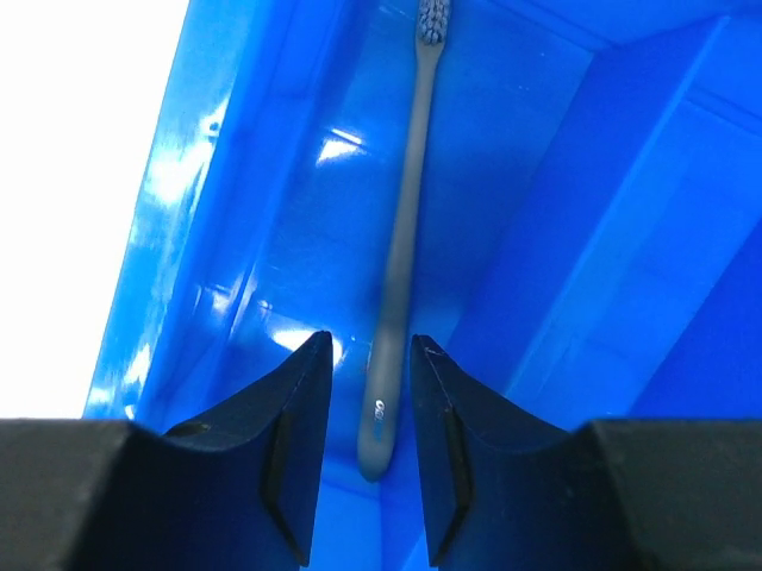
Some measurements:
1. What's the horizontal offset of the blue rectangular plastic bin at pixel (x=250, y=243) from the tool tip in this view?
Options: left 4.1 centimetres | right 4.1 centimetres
left 4.1 centimetres
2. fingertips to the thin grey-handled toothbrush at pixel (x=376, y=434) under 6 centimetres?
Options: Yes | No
Yes
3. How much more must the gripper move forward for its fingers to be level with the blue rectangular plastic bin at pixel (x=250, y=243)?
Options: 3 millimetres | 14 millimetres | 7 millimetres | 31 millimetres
31 millimetres
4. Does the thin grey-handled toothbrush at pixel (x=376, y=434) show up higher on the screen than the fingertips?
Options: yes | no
no
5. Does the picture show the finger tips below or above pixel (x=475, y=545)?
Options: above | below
above
